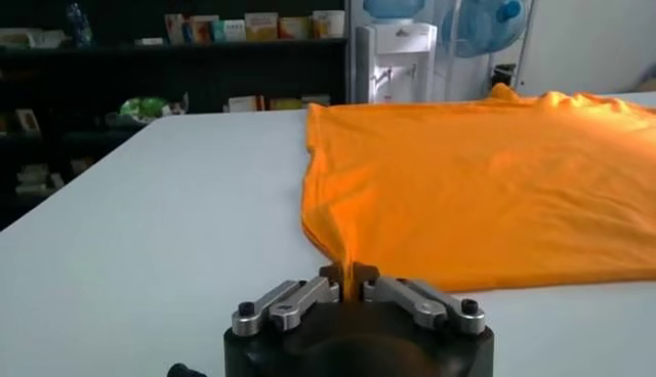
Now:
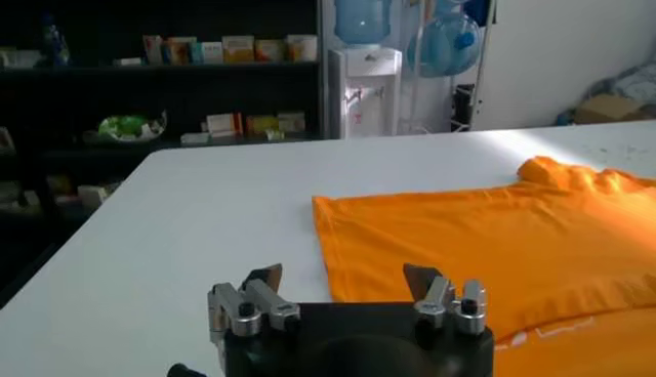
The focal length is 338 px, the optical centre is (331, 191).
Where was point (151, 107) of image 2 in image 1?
[173, 91]
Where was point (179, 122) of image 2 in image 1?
[201, 106]
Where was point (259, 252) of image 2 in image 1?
[271, 223]
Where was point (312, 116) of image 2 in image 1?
[338, 99]
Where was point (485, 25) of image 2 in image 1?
out of view
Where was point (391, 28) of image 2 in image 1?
[425, 1]
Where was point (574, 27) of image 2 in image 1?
out of view
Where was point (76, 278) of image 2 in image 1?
[35, 248]
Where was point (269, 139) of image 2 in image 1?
hidden
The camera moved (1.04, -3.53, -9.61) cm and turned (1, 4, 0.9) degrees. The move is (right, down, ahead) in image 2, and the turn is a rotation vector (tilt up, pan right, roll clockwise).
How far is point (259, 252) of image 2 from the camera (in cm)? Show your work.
In image 1: (271, 223)
Lens distortion: small
Corrected for the turn = (271, 223) rotated by (-1, -4, -0.9) degrees = (247, 231)
Disparity in y = 231 - 252 = -21 px
Pixels from centre = 231 - 191 = 40 px
Depth = (focal length * move down - pixels from centre * move ahead) / disparity = (338 * (-3.53) - 40 * (-9.61)) / (-21) = (-1193.14 - (-384.4)) / (-21) = -808.74 / (-21) = 38.5 cm
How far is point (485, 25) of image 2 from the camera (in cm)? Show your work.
In image 1: out of view, so can't triangulate
Depth by eye ≈ 158.1 cm
